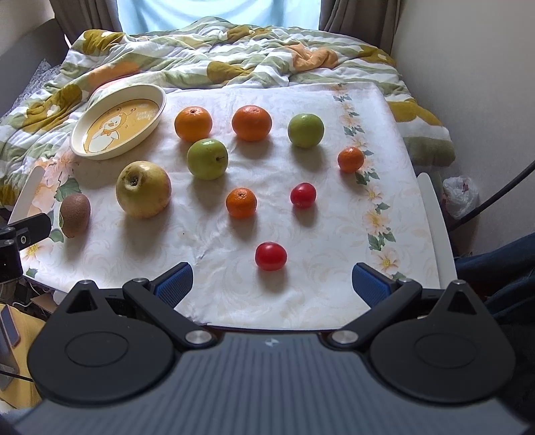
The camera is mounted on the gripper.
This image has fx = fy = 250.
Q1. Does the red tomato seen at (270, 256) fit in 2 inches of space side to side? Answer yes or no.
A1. yes

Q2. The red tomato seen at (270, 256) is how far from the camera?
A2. approximately 9.7 inches

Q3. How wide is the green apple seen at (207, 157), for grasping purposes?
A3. approximately 2.0 inches

